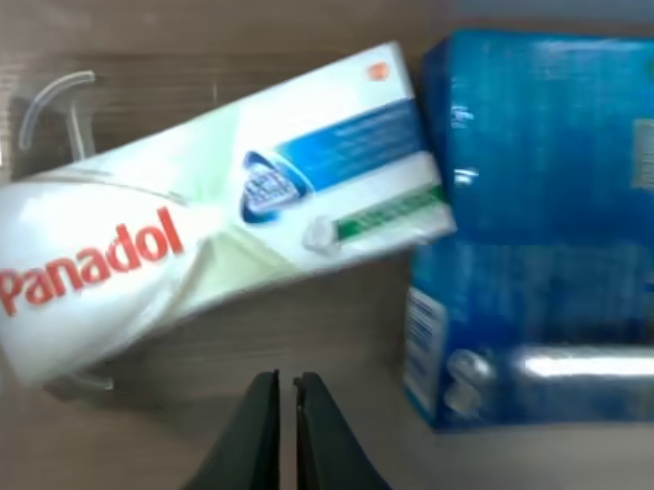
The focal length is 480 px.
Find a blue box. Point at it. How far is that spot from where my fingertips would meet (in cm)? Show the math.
Where the fingertips would meet: at (289, 395), depth ~ 9.5 cm
Blue box: at (570, 228), depth ~ 12.9 cm
Forward = object depth - fingertip depth = 12.9 - 9.5 = 3.4 cm
Right of the fingertips ~ 7.7 cm
Down from the fingertips ~ -3.4 cm
Total distance = sqrt(forward**2 + right**2 + down**2) = sqrt(3.4**2 + 7.7**2 + (-3.4)**2) = 9.1 cm
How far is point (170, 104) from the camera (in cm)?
15.1
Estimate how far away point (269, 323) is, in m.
0.16
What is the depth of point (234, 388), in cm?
16.5
